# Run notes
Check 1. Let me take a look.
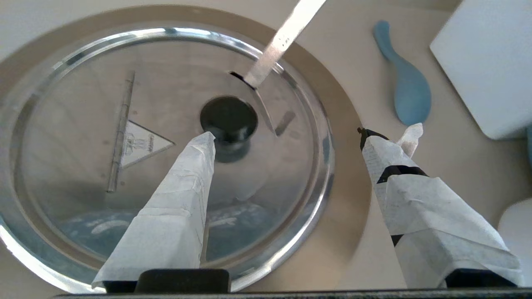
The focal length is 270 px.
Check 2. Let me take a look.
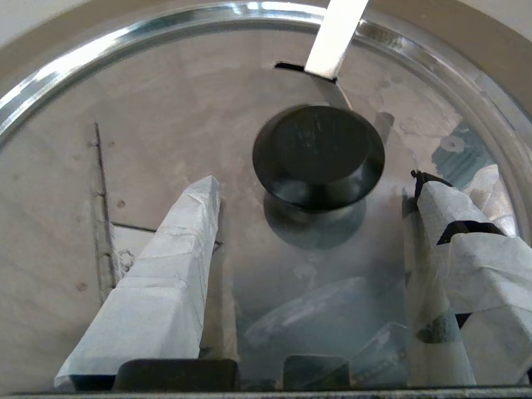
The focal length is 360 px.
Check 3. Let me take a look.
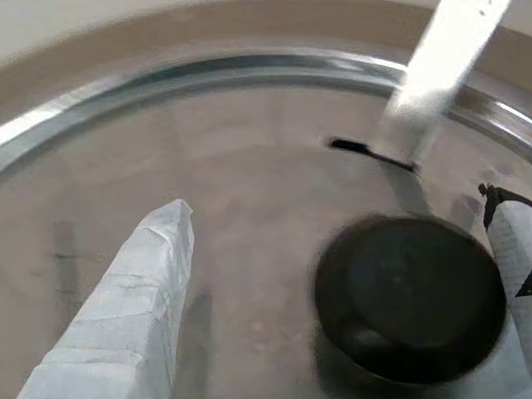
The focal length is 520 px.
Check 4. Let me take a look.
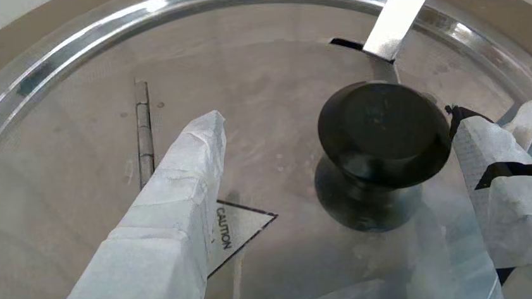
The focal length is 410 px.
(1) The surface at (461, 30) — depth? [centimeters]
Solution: around 17.9 centimeters
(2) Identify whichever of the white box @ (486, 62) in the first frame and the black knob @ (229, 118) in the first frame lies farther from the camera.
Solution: the white box
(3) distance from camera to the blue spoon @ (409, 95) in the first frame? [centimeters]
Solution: around 25.5 centimeters
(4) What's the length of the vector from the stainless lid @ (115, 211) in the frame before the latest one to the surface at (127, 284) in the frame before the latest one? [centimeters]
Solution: around 7.2 centimeters
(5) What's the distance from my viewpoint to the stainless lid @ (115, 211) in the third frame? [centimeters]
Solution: around 16.1 centimeters
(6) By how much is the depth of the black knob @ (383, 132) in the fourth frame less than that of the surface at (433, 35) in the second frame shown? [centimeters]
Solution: 3.4 centimeters
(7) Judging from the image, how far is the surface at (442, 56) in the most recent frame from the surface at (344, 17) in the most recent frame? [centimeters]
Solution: around 5.0 centimeters
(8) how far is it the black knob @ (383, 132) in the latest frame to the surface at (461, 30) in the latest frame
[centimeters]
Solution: around 9.1 centimeters
